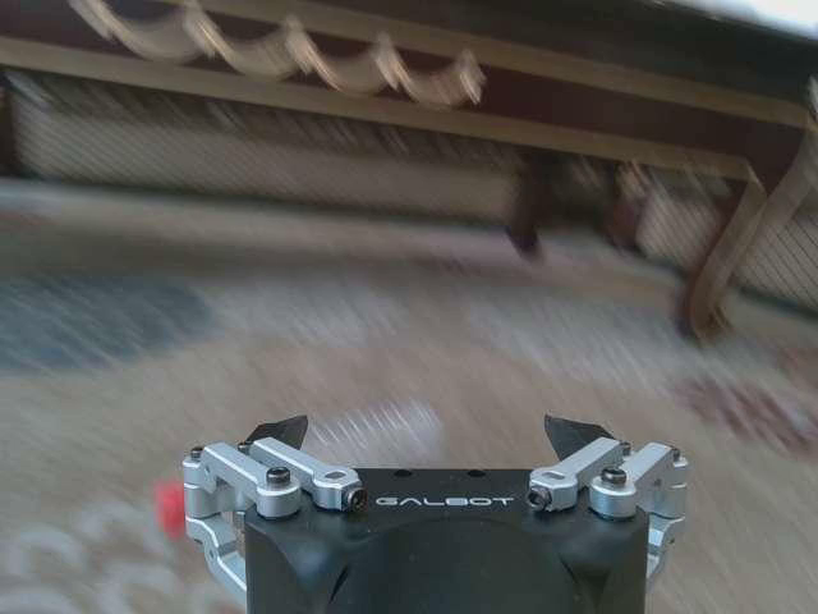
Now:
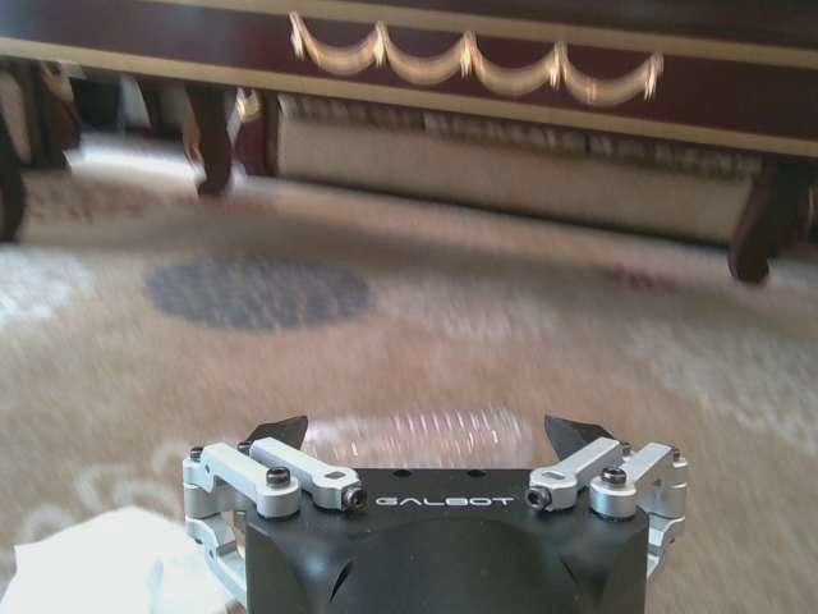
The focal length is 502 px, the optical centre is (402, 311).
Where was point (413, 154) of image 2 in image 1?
[204, 150]
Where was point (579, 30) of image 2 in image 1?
[409, 31]
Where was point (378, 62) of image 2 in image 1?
[204, 49]
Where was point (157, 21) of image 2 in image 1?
out of view
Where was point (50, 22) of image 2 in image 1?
out of view
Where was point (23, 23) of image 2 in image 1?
out of view
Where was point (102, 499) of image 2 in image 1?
out of view
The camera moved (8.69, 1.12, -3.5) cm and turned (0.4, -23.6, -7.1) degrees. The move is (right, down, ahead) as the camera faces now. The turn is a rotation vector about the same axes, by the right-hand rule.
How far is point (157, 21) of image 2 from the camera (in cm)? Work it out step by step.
Same point in image 1: out of view, so can't triangulate
Depth ≈ 67.3 cm
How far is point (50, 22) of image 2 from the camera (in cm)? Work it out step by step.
Same point in image 1: out of view, so can't triangulate
Depth ≈ 68.8 cm
